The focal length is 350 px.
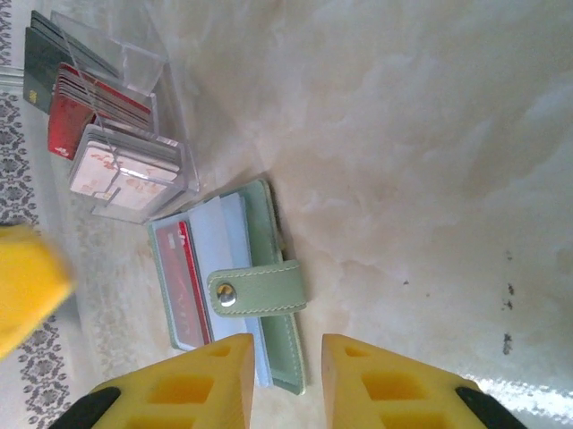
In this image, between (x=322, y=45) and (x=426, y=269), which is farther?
(x=322, y=45)

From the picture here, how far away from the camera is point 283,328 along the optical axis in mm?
164

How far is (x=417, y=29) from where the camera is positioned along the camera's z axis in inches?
4.15

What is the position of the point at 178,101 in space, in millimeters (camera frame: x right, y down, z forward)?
(-71, -77, 232)

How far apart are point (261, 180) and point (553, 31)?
0.12 meters

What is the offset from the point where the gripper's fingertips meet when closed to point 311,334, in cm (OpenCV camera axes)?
(1.1, 1.8, 6.9)

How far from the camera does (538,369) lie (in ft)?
0.30

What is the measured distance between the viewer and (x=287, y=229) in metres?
0.16

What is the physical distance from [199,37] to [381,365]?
0.660 ft

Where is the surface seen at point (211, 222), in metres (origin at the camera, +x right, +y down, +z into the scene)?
(-0.041, 0.002, 0.194)

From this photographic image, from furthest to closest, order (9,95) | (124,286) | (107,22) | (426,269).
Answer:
(9,95) → (124,286) → (107,22) → (426,269)

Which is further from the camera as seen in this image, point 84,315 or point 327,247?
point 84,315

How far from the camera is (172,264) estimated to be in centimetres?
24.7

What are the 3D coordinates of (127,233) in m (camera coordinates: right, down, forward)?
(-0.165, 0.016, 0.364)

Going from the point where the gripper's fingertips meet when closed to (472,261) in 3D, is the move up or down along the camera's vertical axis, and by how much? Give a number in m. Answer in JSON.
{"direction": "up", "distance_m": 0.023}

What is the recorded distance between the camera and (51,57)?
0.21 meters

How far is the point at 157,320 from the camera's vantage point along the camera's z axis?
32.7 centimetres

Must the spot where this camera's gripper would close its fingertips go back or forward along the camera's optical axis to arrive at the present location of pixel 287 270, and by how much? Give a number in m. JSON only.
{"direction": "forward", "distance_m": 0.062}

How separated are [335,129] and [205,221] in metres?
0.10

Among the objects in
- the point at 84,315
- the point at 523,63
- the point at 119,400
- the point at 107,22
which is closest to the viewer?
the point at 119,400

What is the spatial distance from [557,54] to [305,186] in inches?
3.64

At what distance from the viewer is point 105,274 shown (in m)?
0.47

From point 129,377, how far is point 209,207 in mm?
134

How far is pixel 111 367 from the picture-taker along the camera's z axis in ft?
1.72

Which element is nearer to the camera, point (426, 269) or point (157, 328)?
point (426, 269)

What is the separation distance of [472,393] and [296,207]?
0.11 m

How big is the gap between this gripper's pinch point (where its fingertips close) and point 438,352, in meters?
0.05
